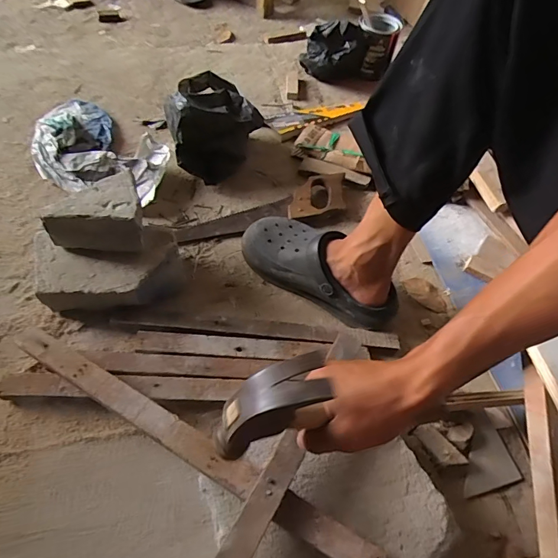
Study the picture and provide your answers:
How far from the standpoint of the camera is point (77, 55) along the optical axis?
1.029 m

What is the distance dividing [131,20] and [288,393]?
4.333 feet

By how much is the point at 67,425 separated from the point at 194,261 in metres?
0.310

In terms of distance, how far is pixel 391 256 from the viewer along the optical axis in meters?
0.570

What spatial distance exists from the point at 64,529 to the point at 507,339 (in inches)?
20.21

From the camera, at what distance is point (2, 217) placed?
72.3 centimetres

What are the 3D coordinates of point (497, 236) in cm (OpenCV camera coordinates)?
(40.3, -7.8, 75.9)

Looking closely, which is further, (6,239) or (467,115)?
(6,239)

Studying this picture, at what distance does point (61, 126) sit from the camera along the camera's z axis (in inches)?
30.87

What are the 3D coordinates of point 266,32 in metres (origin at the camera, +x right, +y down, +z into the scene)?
(-0.039, -0.760, 1.266)

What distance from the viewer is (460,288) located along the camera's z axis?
2.336 feet

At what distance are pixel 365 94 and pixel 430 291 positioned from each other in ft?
1.927

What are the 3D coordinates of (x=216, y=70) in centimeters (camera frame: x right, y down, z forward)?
(-16.1, -53.9, 106.0)

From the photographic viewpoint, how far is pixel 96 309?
0.625 meters

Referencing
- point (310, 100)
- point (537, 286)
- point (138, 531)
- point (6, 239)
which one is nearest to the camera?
point (537, 286)

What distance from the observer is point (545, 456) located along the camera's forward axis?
1.470 feet

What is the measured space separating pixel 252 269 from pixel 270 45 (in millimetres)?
798

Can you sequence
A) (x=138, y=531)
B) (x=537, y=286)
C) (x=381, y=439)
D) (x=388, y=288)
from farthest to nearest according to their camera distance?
(x=388, y=288) > (x=138, y=531) > (x=381, y=439) > (x=537, y=286)

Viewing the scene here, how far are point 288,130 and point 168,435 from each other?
0.689 meters

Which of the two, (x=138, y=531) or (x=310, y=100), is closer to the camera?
(x=138, y=531)

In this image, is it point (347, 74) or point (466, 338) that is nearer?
point (466, 338)

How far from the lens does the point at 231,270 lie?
2.310 feet

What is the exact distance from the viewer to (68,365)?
0.502 meters
